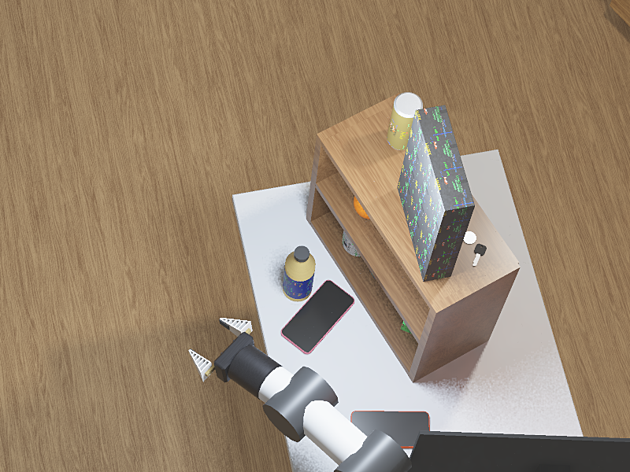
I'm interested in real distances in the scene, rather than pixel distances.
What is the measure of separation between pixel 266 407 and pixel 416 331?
341 mm

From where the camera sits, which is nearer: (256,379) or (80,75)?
(256,379)

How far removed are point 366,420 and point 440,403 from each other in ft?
0.504

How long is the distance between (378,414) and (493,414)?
22.9 centimetres

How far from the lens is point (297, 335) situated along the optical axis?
3.309 metres

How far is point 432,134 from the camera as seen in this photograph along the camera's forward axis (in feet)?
9.081

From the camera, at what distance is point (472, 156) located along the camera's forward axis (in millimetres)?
3512

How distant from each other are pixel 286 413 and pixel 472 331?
1.507 ft

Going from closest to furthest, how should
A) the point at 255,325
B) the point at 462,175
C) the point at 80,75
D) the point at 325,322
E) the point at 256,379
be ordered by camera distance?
the point at 462,175 < the point at 256,379 < the point at 325,322 < the point at 255,325 < the point at 80,75

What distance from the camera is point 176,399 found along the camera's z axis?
13.184 feet

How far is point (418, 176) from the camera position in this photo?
2856 mm

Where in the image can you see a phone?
[317,317]

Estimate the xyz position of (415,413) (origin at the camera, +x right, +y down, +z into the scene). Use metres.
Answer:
(0.197, 0.349, 3.255)

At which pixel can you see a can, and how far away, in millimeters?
(402, 119), 2979 millimeters

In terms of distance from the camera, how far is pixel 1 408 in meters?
3.982

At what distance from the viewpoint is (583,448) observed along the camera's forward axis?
2.860 m

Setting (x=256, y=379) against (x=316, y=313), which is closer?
(x=256, y=379)

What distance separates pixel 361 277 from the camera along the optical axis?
132.29 inches

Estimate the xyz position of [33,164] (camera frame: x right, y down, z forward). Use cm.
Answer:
(-72.5, -18.5, 426.1)
